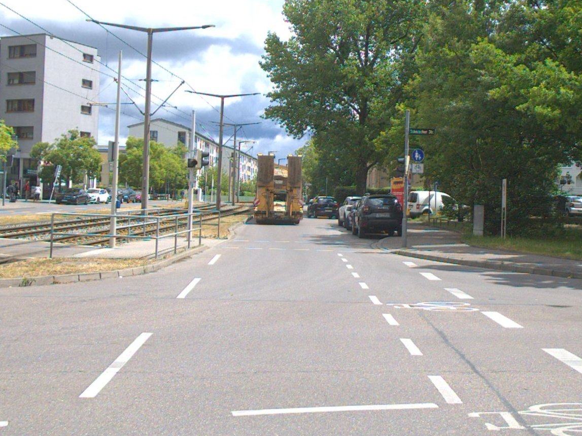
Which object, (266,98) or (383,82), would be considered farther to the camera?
(266,98)

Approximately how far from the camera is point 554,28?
83.2 ft

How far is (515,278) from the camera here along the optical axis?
641 inches

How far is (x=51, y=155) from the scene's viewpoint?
76.0 metres

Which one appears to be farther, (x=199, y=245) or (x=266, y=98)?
(x=266, y=98)

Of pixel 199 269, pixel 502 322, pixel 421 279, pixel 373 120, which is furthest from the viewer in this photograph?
pixel 373 120

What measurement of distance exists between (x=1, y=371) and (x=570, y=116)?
2239 cm

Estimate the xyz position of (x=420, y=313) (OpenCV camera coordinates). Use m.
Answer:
(1.78, 1.25, 11.20)

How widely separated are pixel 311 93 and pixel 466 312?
172 feet

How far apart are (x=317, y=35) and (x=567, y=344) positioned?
55411mm

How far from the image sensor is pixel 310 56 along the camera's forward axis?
215 ft

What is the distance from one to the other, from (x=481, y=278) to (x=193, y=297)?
21.3 feet

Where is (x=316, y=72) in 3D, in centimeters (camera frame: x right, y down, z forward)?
(202, -1085, 6350)

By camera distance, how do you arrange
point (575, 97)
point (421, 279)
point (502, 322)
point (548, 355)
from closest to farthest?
1. point (548, 355)
2. point (502, 322)
3. point (421, 279)
4. point (575, 97)

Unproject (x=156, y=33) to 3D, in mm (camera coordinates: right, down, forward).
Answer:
(-7042, -9184, 42800)

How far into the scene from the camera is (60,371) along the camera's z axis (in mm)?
7274

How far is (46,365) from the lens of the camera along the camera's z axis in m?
7.46

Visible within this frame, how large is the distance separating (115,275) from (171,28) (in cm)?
2973

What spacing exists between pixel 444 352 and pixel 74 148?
72.0 metres

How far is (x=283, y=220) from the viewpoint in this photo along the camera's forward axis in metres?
42.7

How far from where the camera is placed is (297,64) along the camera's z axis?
221 feet

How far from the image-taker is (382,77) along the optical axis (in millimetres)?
61326

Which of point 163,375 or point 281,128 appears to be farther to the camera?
point 281,128
